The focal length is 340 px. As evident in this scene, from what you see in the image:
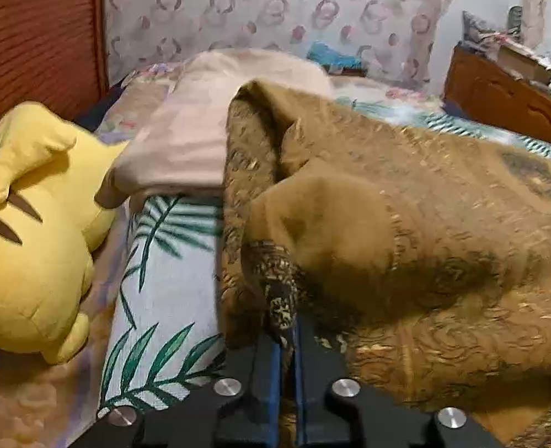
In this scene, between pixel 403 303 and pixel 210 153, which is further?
pixel 210 153

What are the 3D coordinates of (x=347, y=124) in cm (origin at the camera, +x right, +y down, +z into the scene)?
(6.2, -8.7, 28.6)

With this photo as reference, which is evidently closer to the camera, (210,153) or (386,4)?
(210,153)

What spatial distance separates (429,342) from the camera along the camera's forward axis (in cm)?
12.7

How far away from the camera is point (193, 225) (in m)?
0.201

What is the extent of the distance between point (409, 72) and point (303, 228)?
227.6 centimetres

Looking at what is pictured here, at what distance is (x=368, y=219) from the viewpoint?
0.131 metres

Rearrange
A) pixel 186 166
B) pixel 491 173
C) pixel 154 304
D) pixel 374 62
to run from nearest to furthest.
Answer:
1. pixel 154 304
2. pixel 186 166
3. pixel 491 173
4. pixel 374 62

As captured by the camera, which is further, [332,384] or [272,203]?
[272,203]

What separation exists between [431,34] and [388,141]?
2.111 m

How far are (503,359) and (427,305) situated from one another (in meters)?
0.046

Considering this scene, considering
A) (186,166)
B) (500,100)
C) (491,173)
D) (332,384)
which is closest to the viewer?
(332,384)

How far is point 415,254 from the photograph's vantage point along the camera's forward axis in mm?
130

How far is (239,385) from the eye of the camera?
75 millimetres

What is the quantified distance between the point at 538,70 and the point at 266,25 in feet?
5.114

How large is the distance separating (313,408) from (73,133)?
1.591 ft

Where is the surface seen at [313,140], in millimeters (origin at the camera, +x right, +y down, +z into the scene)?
(25, -57, 228)

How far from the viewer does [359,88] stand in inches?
52.28

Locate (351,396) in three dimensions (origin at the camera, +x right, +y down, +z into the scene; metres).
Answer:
(0.017, 0.040, 0.070)

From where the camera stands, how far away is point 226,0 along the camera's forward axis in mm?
1638

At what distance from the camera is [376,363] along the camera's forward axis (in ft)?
0.397

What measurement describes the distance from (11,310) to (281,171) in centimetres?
31.7

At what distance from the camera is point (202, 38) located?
1.765 metres
